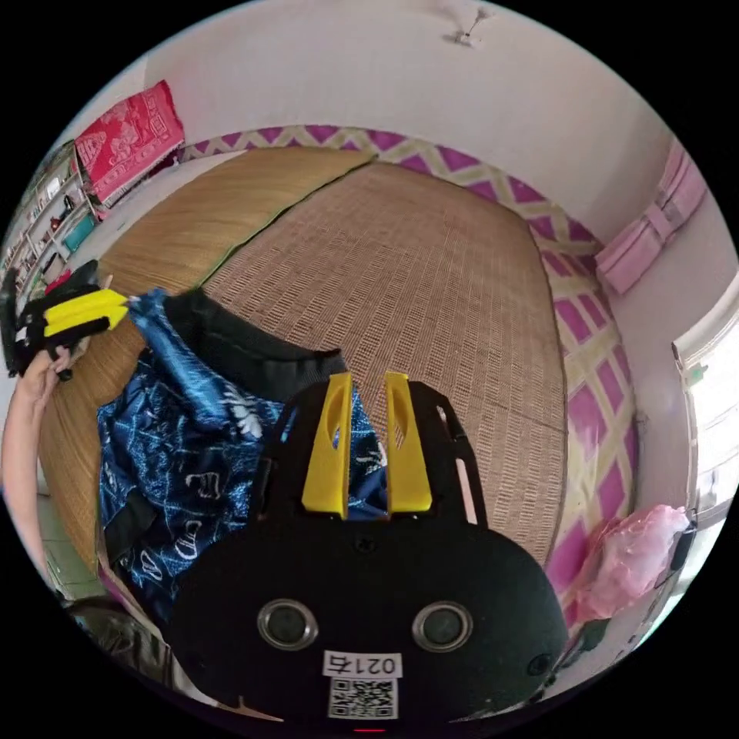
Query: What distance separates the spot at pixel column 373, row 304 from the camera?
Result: 43.8 cm.
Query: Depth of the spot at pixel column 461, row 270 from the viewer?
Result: 52.6 cm.
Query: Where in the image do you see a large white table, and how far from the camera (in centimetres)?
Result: I can't spot any large white table.
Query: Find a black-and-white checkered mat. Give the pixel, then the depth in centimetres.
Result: I don't see a black-and-white checkered mat.
